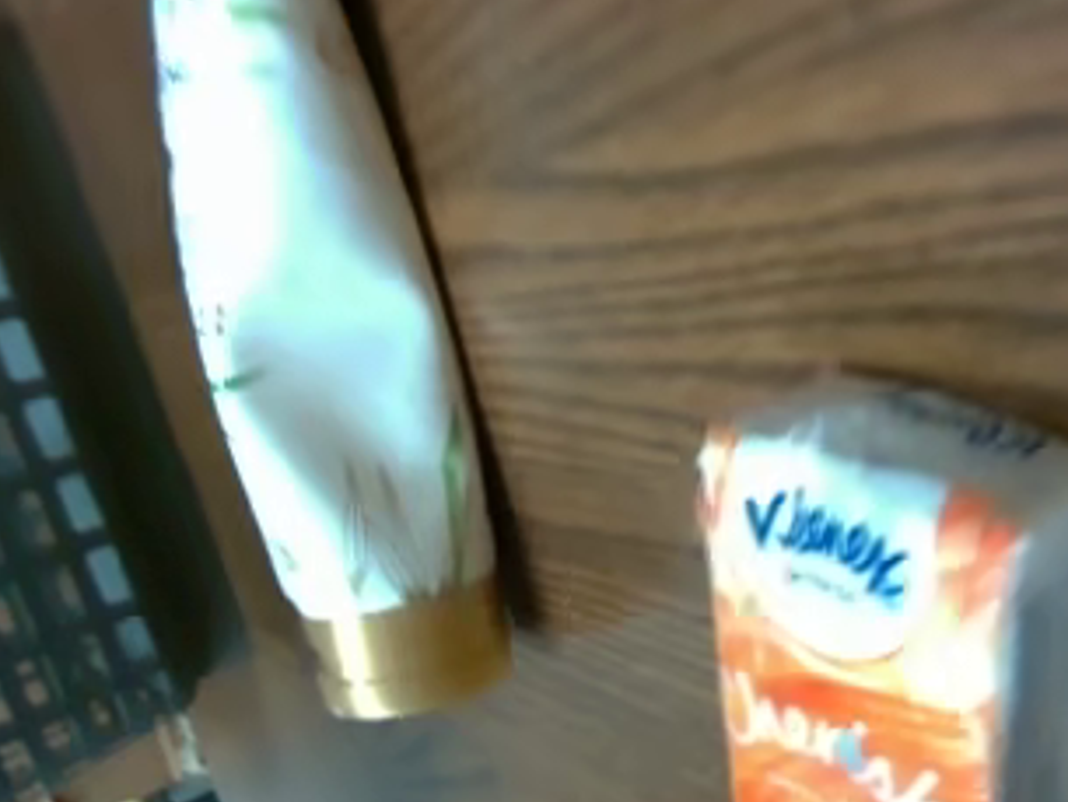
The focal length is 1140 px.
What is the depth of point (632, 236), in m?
0.193
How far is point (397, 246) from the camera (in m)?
0.246
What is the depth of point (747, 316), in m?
0.176
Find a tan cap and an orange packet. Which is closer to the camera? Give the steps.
Tan cap: pixel (418, 656), depth ≈ 26.0 cm
Orange packet: pixel (929, 537), depth ≈ 12.5 cm
Comparison: 12.5 < 26.0
Closer: orange packet
